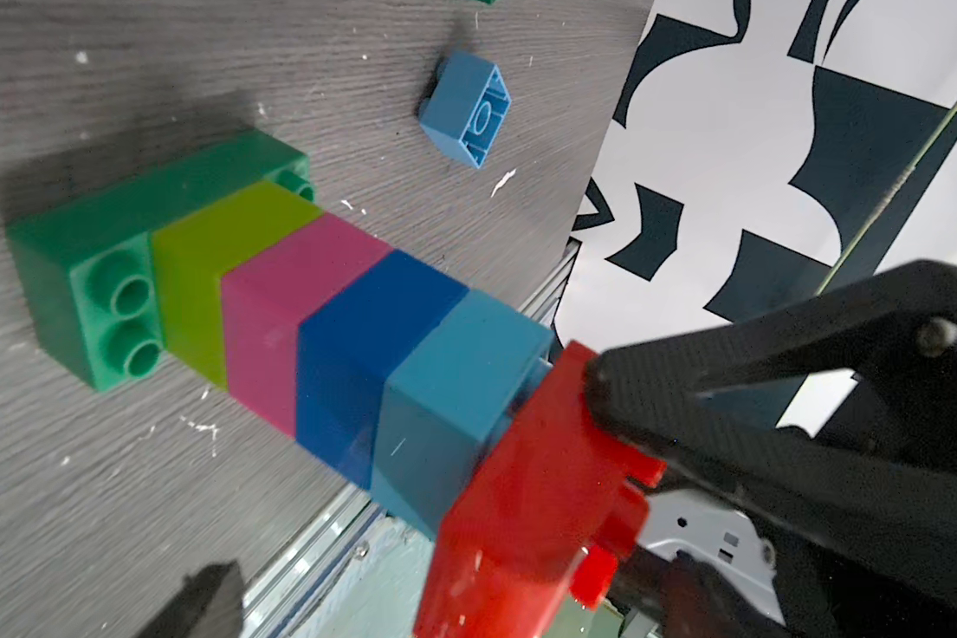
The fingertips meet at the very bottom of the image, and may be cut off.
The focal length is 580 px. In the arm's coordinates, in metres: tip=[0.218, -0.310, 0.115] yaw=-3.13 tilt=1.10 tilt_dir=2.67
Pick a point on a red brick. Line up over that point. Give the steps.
Red brick: at (527, 517)
Going straight down, the gripper lands at: (446, 598)
Offset right in the picture ≈ 0.012 m
Offset up in the picture ≈ 0.016 m
Picture right, in the arm's axes = (cos(yaw), sin(yaw)) = (cos(-3.13), sin(-3.13)) = (-1.000, -0.012)
Picture up, in the arm's axes = (-sin(yaw), cos(yaw)) = (0.012, -1.000)
Move = offset right × picture right + offset up × picture up = 0.012 × (-1.000, -0.012) + 0.016 × (0.012, -1.000) = (-0.012, -0.016) m
Target = tip + move = (0.218, -0.310) + (-0.012, -0.016) = (0.206, -0.326) m
Distance to move = √((-0.012)² + (-0.016)²) = 0.02000 m
Already lined up (within 0.02 m)? 0.02000 ≥ 0.02, so no
